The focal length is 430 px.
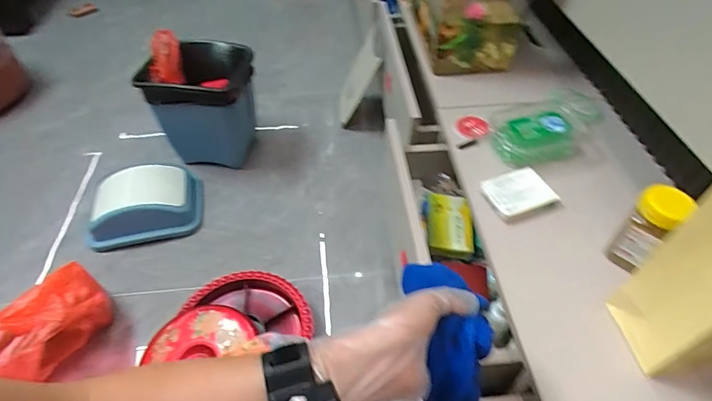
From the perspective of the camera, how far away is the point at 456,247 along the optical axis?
0.77 meters

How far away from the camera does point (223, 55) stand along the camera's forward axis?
4.276 ft

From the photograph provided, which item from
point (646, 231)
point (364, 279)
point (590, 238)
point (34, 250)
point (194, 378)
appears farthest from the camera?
point (34, 250)

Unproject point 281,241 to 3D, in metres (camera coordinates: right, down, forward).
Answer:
(-0.189, 0.103, 1.082)

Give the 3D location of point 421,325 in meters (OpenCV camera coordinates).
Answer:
(0.052, 0.100, 0.340)

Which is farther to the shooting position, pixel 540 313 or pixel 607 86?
pixel 607 86

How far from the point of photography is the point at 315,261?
1.04m

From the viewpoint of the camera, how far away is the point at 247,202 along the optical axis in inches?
46.41

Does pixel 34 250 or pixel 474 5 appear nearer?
pixel 474 5

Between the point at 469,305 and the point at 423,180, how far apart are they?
570mm

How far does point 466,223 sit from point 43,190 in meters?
1.31

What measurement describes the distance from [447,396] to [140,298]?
84.6 cm

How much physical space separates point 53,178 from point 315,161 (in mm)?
857

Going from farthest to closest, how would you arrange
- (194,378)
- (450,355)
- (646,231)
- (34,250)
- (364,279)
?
(34,250) > (364,279) > (646,231) > (450,355) > (194,378)

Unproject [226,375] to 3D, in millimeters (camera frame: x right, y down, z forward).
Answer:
(-96, 129, 314)

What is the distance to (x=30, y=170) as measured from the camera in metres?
1.40

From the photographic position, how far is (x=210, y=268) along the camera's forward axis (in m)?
1.05

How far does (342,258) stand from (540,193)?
20.39 inches

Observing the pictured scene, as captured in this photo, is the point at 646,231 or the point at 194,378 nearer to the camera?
the point at 194,378

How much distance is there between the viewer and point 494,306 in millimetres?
676

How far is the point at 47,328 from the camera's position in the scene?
770mm

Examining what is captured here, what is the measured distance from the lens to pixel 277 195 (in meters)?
1.20

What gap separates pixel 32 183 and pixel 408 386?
59.48 inches
